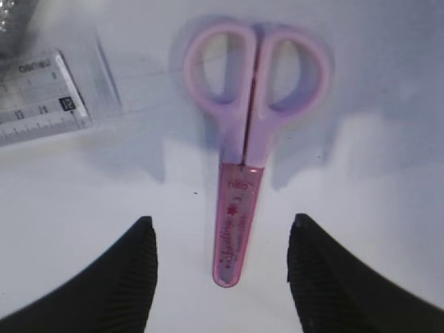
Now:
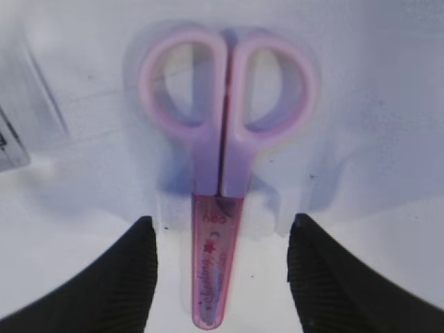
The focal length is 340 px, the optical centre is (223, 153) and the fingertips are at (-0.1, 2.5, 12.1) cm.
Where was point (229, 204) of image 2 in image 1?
[251, 173]
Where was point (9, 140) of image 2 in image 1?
[78, 105]
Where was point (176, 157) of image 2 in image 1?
[208, 130]
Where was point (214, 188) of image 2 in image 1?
[239, 158]
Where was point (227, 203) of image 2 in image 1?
[249, 172]
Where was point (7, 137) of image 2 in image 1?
[77, 102]
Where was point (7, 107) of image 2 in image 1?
[77, 79]
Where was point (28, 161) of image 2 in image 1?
[91, 124]
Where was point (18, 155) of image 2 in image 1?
[83, 118]
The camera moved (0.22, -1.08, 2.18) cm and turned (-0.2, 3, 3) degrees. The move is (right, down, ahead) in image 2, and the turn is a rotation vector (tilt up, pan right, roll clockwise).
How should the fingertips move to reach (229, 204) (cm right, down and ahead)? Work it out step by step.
Same point in image 1: (251, 173)
Lens distortion: small
With the camera's turn undone = (251, 173) rotated by (0.2, -3, -3) degrees = (234, 171)
Disparity in y = 171 - 204 = -33 px
Pixels from centre = 171 - 153 = 18 px
Depth = (focal length * move down - pixels from centre * move ahead) / disparity = (340 * (-1.08) - 18 * 2.18) / (-33) = (-367.2 - 39.24) / (-33) = -406.44 / (-33) = 12.3 cm
Right of the camera = (x - centre x) * depth / focal length = (229 - 223) * 12.3 / 340 = 0.2 cm
Down from the camera = (y - centre y) * depth / focal length = (204 - 153) * 12.3 / 340 = 1.8 cm
Offset = (right, down, depth) - fingertips = (0.2, 1.8, 12.3) - (-0.1, 2.5, 12.1) = (0.3, -0.7, 0.2) cm
Between the fingers? yes
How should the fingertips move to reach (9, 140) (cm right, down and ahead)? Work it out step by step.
Same point in image 1: (78, 105)
Lens distortion: small
With the camera's turn undone = (78, 105) rotated by (0.2, -3, -3) degrees = (54, 111)
Disparity in x = 54 - 9 = 45 px
Pixels from centre = 54 - 223 = -169 px
Depth = (focal length * move right - pixels from centre * move ahead) / disparity = (340 * 0.22 - (-169) * 2.18) / 45 = (74.8 - (-368.42)) / 45 = 443.22 / 45 = 9.8 cm
Right of the camera = (x - centre x) * depth / focal length = (9 - 223) * 9.8 / 340 = -6.2 cm
Down from the camera = (y - centre y) * depth / focal length = (140 - 153) * 9.8 / 340 = -0.4 cm
Offset = (right, down, depth) - fingertips = (-6.2, -0.4, 9.8) - (-0.1, 2.5, 12.1) = (-6.1, -2.9, -2.3) cm
Between the fingers? no
